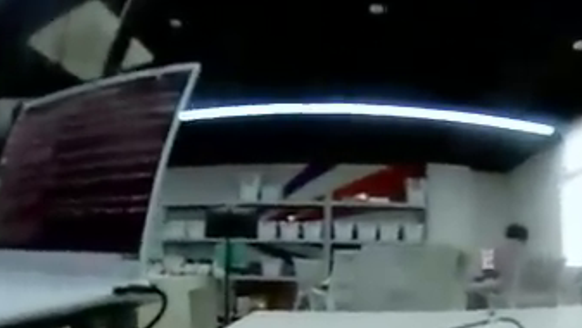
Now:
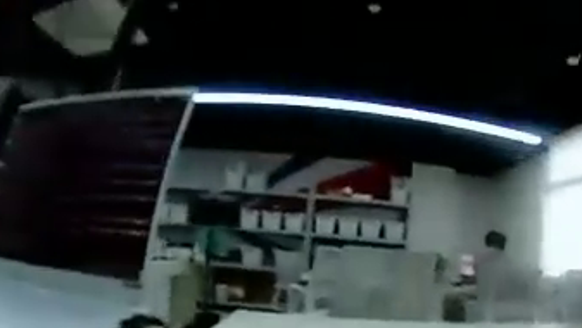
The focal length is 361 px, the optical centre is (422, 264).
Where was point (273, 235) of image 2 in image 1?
[292, 244]
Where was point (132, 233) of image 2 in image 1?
[130, 211]
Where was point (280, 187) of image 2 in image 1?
[296, 196]
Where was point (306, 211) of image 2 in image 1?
[324, 219]
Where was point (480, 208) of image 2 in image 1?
[497, 202]
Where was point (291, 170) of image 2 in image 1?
[305, 179]
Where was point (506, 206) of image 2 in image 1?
[523, 199]
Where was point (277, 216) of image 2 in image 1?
[295, 226]
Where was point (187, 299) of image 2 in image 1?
[208, 314]
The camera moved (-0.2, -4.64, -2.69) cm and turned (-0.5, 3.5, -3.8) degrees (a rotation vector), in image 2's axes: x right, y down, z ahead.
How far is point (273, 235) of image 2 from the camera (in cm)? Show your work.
Same point in image 1: (292, 244)
Lens distortion: too large to triangulate
Depth by eye ≈ 494.9 cm
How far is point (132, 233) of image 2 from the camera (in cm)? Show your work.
Same point in image 1: (130, 211)
Lens distortion: too large to triangulate
Depth by eye ≈ 27.0 cm
